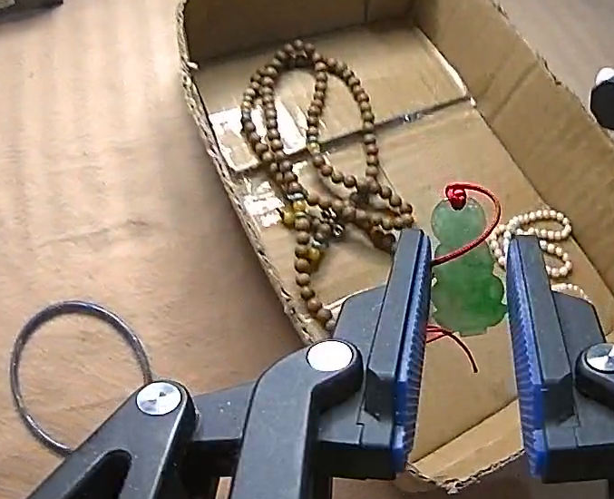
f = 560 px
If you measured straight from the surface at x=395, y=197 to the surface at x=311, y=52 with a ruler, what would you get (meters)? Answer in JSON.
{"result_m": 0.100}

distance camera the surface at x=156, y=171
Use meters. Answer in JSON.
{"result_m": 0.288}

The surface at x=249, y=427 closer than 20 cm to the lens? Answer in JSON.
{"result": true}

